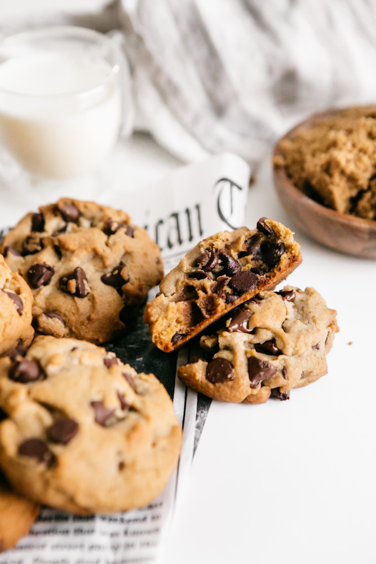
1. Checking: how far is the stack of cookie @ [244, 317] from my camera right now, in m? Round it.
About 0.33 metres
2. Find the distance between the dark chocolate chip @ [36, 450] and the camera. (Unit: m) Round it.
About 0.27 metres
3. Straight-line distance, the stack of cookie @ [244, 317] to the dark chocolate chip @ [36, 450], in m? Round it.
About 0.11 metres
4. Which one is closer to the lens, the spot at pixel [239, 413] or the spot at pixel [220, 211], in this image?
The spot at pixel [239, 413]
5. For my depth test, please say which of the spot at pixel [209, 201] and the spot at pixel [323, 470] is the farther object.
The spot at pixel [209, 201]
